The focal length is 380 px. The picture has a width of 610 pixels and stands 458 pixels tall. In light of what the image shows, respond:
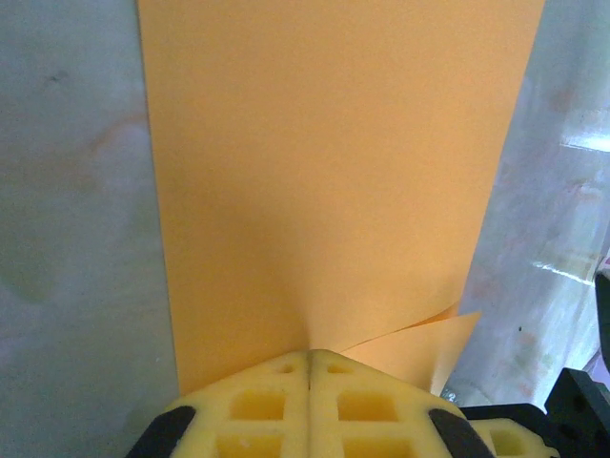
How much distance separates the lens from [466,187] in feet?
0.393

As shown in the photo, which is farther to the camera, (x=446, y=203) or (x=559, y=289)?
(x=559, y=289)

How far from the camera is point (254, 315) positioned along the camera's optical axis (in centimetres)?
7.8

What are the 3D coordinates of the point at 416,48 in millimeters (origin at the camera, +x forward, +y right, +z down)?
(84, 25, -41)

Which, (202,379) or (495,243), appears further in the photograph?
(495,243)

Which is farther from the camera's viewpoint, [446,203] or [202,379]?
[446,203]

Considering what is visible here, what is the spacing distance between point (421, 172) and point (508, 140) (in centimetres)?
5.2

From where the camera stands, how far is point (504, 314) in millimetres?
190

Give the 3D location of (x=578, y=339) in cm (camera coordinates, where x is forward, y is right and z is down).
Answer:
(38.3, 28.2, 11.4)

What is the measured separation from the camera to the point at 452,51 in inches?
3.66

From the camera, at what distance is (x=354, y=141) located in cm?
8.1

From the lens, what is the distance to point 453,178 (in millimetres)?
113

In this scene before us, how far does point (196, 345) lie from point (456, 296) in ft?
0.345

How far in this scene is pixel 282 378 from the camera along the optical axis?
0.074 metres

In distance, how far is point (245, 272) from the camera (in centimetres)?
7.3

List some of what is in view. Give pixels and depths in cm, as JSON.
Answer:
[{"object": "sheet", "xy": [334, 191], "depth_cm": 8.1}]

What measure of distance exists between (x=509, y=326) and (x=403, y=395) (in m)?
0.166
